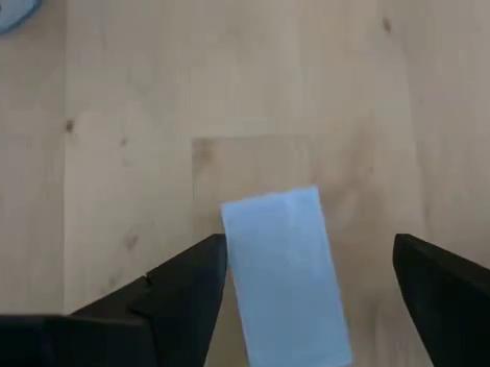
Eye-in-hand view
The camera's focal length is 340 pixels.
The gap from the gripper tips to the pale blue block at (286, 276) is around 13 mm.
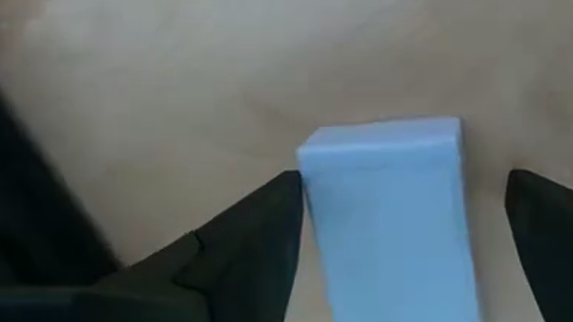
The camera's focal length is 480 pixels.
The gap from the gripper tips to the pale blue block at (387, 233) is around 11 mm.
